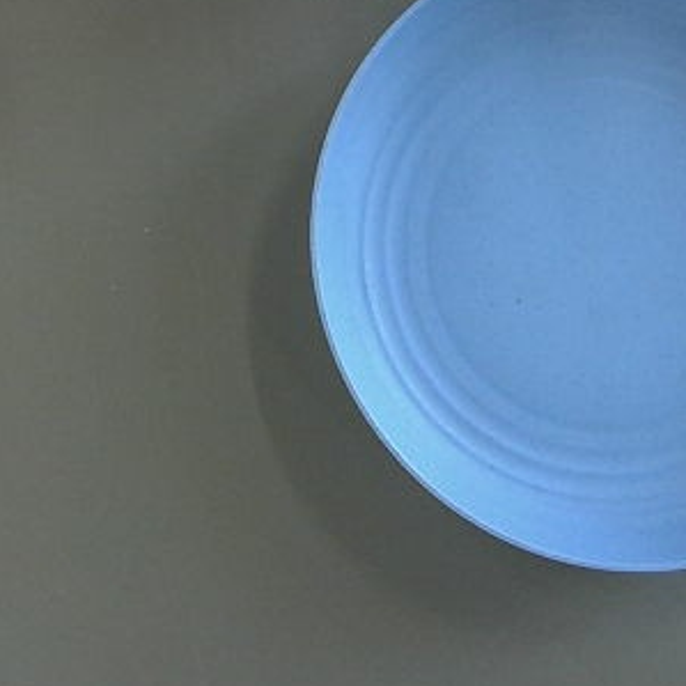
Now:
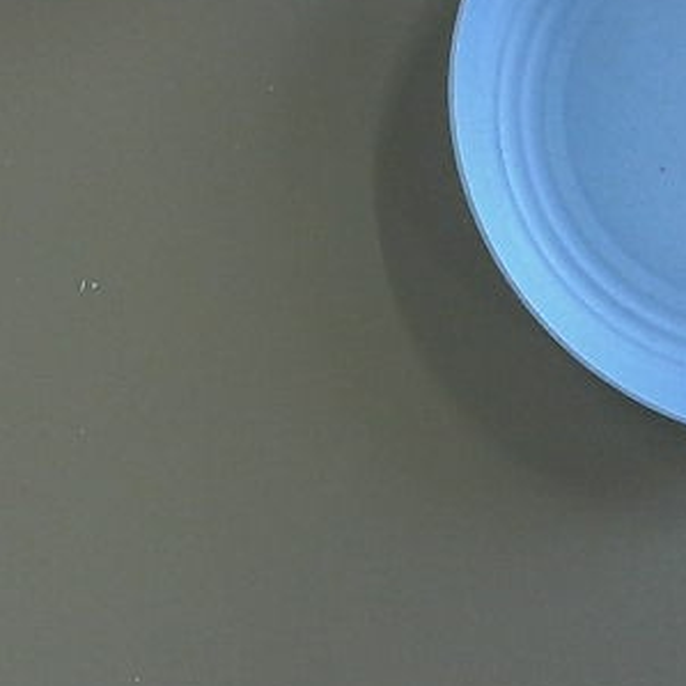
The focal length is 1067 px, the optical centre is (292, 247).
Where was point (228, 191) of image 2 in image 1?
[104, 329]
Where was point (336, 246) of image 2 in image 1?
[209, 381]
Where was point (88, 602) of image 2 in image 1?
out of view
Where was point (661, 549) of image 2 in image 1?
[523, 667]
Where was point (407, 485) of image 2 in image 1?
[279, 613]
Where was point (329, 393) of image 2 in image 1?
[203, 525]
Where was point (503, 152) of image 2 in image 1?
[368, 288]
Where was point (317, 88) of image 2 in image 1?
[191, 227]
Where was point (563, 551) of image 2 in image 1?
[429, 673]
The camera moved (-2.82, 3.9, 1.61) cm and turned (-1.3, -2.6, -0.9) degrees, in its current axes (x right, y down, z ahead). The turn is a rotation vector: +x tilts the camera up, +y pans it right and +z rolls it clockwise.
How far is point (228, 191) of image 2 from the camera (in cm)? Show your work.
In image 1: (104, 329)
Lens distortion: small
Corrected for the turn = (104, 329) rotated by (1.3, 2.6, 0.9) degrees = (153, 302)
Disparity in y = 302 − 191 = 111 px
Pixels from centre = 302 − 247 = 55 px
Depth = (focal length × move down − pixels from centre × move ahead) ÷ disparity = (1067 × 3.9 − 55 × 1.61) ÷ 111 = (4161.3 − 88.55) ÷ 111 = 4072.75 ÷ 111 = 36.7 cm
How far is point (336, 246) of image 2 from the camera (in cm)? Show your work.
In image 1: (209, 381)
Lens distortion: small
Corrected for the turn = (209, 381) rotated by (1.3, 2.6, 0.9) degrees = (256, 355)
Disparity in y = 355 − 246 = 109 px
Pixels from centre = 355 − 247 = 108 px
Depth = (focal length × move down − pixels from centre × move ahead) ÷ disparity = (1067 × 3.9 − 108 × 1.61) ÷ 109 = (4161.3 − 173.88) ÷ 109 = 3987.42 ÷ 109 = 36.6 cm
